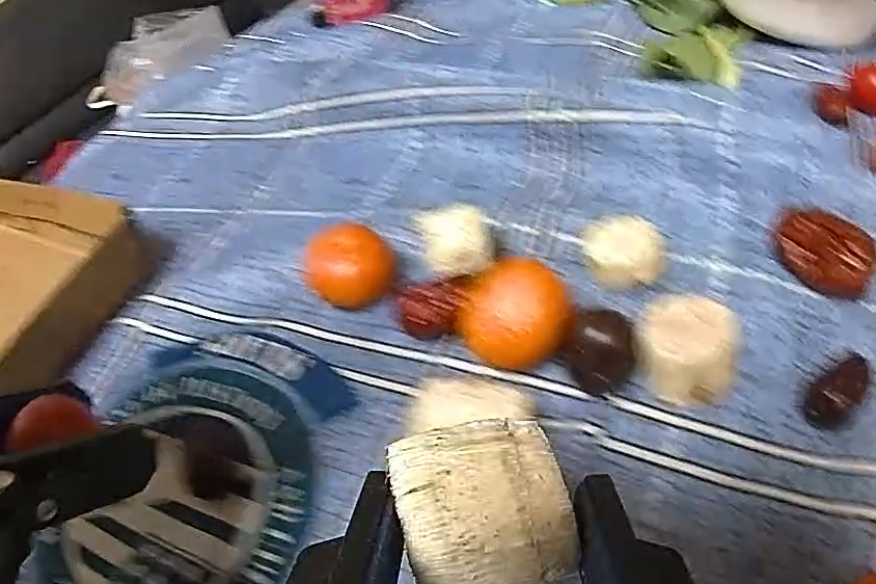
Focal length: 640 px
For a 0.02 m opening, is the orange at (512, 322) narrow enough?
No
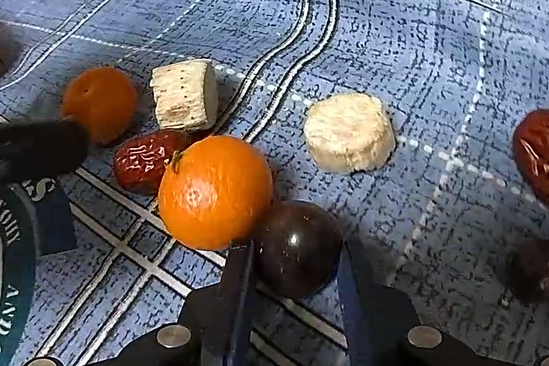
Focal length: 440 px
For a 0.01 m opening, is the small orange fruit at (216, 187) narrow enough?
No
